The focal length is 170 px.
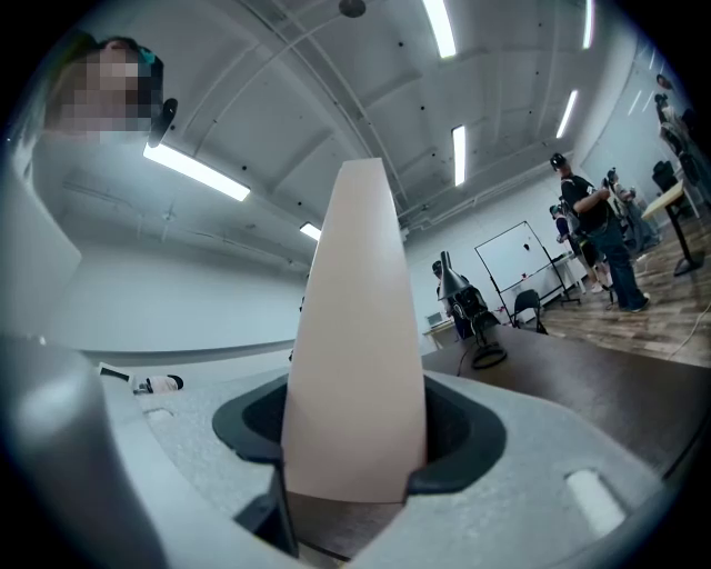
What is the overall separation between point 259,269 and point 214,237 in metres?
1.242

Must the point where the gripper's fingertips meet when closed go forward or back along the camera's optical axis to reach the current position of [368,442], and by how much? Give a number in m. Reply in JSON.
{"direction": "back", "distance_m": 0.045}

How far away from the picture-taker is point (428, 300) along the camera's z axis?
147.20 inches

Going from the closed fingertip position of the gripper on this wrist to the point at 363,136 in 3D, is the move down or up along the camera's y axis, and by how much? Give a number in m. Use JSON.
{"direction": "up", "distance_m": 2.302}

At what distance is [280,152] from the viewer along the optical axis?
183.2cm

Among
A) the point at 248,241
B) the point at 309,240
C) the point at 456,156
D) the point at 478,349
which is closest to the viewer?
the point at 478,349

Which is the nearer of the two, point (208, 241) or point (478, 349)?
point (478, 349)

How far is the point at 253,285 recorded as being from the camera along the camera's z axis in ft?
9.945

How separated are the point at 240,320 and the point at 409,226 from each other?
12.757 ft

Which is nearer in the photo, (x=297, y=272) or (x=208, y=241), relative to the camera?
(x=208, y=241)

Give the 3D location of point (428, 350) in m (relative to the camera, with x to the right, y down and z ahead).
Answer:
(1.668, 1.486, 3.591)

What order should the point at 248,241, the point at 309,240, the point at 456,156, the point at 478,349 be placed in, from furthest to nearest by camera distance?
the point at 309,240
the point at 248,241
the point at 456,156
the point at 478,349

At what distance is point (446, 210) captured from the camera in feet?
10.748

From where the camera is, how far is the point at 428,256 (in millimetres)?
3841

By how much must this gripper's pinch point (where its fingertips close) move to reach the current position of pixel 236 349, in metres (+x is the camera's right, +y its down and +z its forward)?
(-1.930, 0.959, 2.170)

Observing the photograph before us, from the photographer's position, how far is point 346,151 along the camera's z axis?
2190 mm

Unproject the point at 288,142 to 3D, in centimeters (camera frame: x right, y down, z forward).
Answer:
(-91.2, -193.0, 175.3)

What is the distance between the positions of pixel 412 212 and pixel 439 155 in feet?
4.546

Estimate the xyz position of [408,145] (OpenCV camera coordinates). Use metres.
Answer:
(0.924, -2.528, 2.402)

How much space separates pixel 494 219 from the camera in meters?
3.134

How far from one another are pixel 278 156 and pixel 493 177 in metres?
4.701

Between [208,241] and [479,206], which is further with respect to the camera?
[479,206]

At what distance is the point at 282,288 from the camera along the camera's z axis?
364.5 cm

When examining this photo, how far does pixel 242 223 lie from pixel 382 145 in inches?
104.41

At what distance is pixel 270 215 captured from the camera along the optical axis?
2617 mm

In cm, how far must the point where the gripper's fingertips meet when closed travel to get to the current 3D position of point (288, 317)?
370.6

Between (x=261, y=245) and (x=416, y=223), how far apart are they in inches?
129.24
